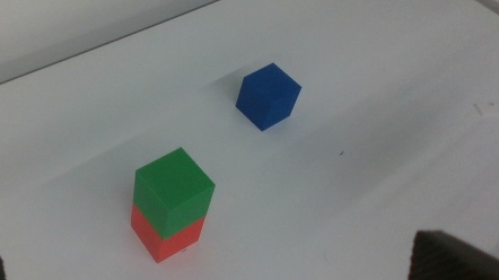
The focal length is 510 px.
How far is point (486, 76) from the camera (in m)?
0.716
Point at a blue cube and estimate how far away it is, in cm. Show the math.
Location: (269, 88)
Endpoints: (246, 76), (288, 115)
Size in pixels = √((288 − 246)² + (115 − 76)²) = 57 px
Physical size ≈ 7.0 cm
Distance = focal length × physical size / size in pixels = 510 × 7.0 / 57 = 62.6 cm
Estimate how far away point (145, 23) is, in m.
0.769
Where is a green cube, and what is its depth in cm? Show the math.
Location: (174, 186)
Endpoints: (150, 162), (195, 220)
Size in pixels = √((195 − 150)² + (220 − 162)²) = 73 px
Physical size ≈ 6.7 cm
Distance = focal length × physical size / size in pixels = 510 × 6.7 / 73 = 46.8 cm
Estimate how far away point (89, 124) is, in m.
0.587
